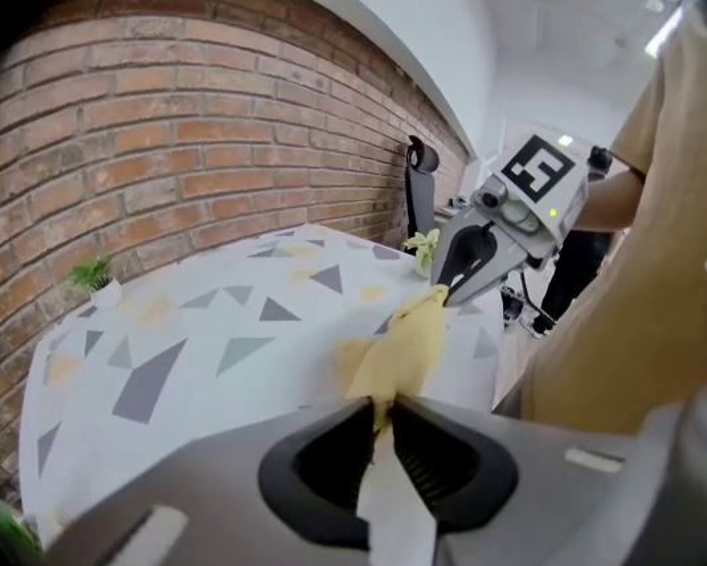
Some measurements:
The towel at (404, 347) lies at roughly 5.5 inches from the camera.
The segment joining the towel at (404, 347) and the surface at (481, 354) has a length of 6.6 inches.
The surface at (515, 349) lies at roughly 46.2 inches from the camera.
